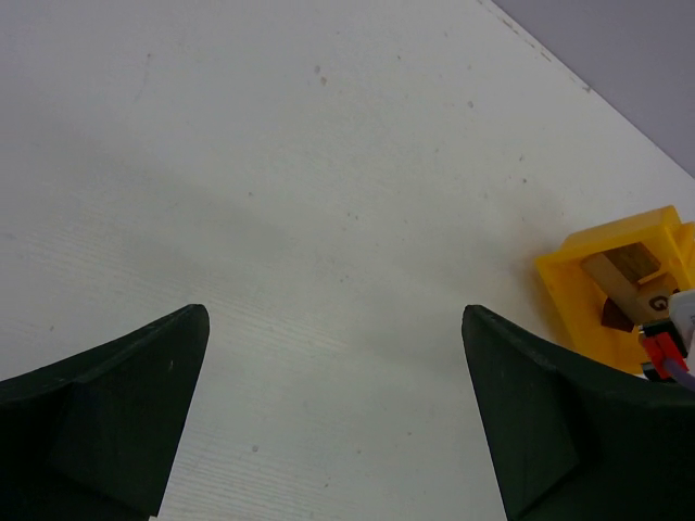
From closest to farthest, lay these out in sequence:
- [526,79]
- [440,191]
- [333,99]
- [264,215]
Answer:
[264,215] → [333,99] → [440,191] → [526,79]

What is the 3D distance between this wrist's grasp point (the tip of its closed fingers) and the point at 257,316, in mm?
181

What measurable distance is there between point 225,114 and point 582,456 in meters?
0.329

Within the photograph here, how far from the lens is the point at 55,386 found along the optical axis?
78mm

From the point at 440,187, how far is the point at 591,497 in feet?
1.238

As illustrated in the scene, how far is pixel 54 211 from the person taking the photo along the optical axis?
0.869ft

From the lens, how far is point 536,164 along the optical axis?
1.667 feet

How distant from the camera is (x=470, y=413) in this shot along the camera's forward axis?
0.402 m

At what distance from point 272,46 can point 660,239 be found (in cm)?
38.5

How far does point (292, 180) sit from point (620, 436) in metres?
0.316

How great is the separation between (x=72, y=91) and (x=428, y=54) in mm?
334

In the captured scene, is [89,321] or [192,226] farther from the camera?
[192,226]

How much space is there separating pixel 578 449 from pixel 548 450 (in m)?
0.013

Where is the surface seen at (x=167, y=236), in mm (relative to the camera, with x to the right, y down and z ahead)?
(-131, -20, 295)

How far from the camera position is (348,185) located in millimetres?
373

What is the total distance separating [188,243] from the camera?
301 mm

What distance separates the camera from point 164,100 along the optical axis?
1.010 feet

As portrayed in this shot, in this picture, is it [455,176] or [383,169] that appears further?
[455,176]

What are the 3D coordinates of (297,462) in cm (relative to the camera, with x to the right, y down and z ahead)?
(-4.3, 14.8, 31.4)

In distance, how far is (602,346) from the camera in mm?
455

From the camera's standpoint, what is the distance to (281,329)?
0.325 meters

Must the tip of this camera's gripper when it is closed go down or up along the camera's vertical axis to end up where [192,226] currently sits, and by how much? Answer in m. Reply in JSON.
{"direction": "up", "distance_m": 0.052}

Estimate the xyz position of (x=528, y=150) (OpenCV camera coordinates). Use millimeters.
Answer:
(208, -136, 504)

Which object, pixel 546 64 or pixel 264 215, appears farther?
pixel 546 64

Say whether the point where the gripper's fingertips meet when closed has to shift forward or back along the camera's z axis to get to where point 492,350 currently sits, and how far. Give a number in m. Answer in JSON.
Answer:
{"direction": "back", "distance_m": 0.031}

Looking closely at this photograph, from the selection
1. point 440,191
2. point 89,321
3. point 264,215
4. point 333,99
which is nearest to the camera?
point 89,321

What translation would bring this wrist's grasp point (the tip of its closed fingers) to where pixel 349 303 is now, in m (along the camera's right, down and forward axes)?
(0.004, 0.009, 0.208)
